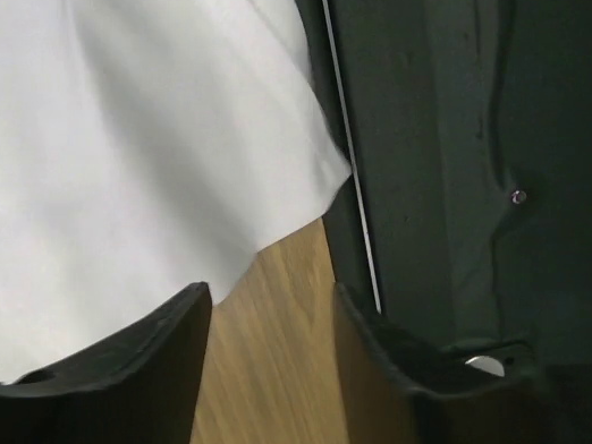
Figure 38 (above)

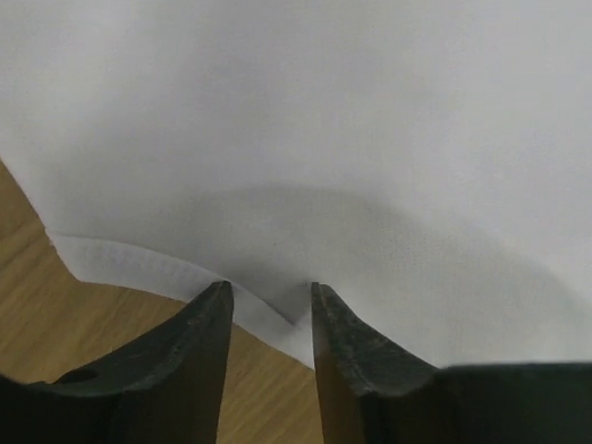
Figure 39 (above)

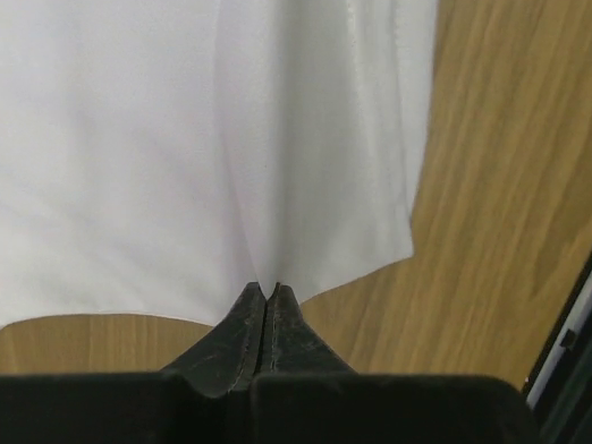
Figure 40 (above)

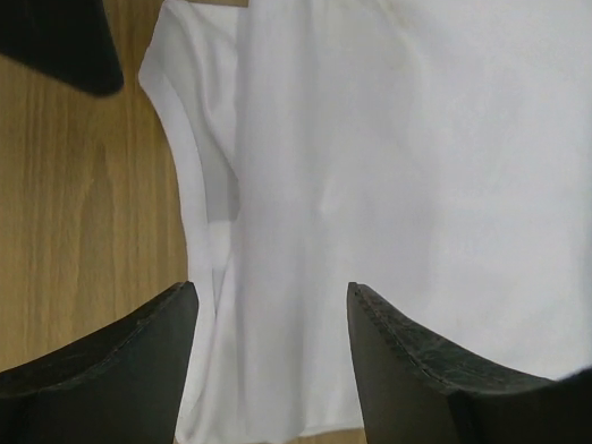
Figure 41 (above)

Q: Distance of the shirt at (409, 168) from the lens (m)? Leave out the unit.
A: 0.208
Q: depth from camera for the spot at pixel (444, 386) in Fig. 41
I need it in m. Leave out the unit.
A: 0.064
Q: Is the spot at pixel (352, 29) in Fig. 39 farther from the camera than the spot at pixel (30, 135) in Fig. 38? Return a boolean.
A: False
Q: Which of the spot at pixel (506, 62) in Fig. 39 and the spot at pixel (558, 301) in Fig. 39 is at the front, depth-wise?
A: spot at pixel (506, 62) in Fig. 39
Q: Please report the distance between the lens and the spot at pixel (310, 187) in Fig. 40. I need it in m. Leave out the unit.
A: 0.176
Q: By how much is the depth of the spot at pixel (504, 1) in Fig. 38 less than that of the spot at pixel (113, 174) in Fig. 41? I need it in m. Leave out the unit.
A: 0.031
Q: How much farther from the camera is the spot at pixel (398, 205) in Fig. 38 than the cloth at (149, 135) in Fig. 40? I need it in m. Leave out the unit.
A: 0.049
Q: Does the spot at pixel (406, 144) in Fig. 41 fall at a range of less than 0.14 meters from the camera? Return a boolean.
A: False
